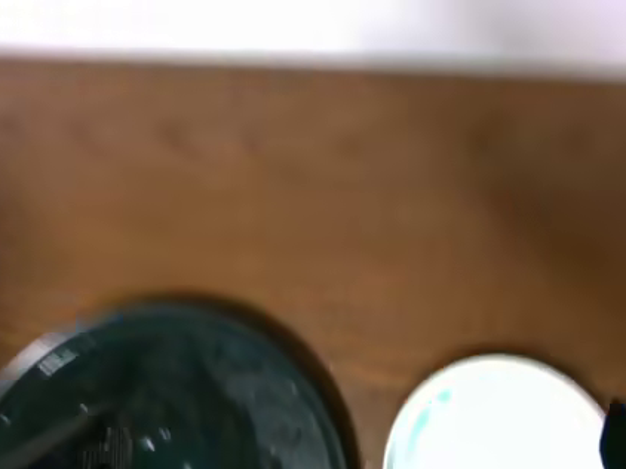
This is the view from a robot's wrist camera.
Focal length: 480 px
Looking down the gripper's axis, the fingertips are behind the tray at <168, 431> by twenty-five centimetres.
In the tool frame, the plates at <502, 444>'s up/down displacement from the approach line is twenty-three centimetres down.
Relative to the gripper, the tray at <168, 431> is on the left.
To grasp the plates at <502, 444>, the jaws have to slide right.
